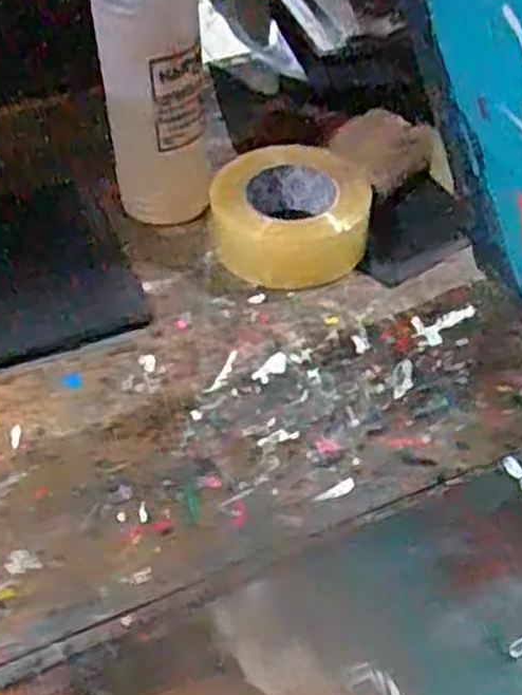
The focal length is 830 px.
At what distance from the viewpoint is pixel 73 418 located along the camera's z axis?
0.608m

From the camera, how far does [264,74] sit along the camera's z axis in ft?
2.905

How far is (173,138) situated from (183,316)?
0.508 ft

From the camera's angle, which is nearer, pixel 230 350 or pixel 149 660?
pixel 149 660

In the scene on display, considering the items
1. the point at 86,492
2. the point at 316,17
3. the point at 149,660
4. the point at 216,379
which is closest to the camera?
the point at 149,660

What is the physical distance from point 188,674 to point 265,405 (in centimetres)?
21.0

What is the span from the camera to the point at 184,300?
71.2 cm

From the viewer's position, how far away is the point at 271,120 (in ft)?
2.906

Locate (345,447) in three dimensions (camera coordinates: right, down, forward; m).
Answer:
(0.060, 0.072, 0.592)

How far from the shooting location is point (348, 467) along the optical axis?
58.0 centimetres

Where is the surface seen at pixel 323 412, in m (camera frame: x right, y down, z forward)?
(0.047, 0.049, 0.617)

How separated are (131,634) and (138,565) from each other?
0.046 m

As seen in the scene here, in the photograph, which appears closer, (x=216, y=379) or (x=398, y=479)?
(x=398, y=479)

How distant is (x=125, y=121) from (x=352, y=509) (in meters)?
0.358

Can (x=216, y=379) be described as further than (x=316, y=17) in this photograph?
No

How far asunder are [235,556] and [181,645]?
71 mm

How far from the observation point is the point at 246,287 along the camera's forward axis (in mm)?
703

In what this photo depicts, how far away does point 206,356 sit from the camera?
655mm

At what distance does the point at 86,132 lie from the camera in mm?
583

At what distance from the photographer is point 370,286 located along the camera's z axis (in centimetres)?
70.6

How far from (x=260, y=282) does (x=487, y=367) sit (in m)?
0.198

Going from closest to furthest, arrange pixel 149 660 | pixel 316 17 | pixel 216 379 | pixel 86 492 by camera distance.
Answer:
pixel 149 660
pixel 86 492
pixel 216 379
pixel 316 17

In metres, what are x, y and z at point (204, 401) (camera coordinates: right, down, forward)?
(-0.042, 0.041, 0.622)
